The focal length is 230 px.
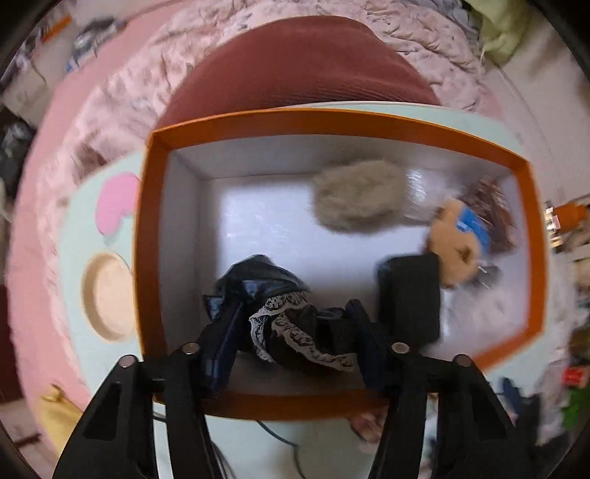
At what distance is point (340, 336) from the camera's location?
0.095m

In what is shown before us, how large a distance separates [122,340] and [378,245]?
244mm

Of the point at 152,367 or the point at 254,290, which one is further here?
the point at 254,290

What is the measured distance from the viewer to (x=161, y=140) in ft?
0.345

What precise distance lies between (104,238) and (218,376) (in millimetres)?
203

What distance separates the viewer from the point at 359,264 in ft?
0.531

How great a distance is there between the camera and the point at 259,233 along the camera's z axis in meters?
0.164

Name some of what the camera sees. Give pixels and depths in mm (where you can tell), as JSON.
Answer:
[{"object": "black lace-trimmed cloth", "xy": [295, 332]}, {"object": "orange box", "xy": [148, 236], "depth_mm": 105}, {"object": "grey fuzzy pouch", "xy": [356, 201]}, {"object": "black case", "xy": [409, 295], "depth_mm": 131}, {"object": "bear toy", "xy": [457, 243]}]

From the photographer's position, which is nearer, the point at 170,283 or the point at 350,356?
the point at 350,356

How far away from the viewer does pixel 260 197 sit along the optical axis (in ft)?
0.549

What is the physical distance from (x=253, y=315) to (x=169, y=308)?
0.061m

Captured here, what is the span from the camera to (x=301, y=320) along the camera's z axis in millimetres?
103

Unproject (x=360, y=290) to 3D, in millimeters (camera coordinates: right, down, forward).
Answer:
(50, 27, 160)

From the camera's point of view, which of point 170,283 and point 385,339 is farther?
point 170,283

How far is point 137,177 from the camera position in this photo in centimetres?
17.9

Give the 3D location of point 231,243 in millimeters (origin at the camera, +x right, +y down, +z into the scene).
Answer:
(-47, -8, 163)

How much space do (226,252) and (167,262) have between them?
4.8cm

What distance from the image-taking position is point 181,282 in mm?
140
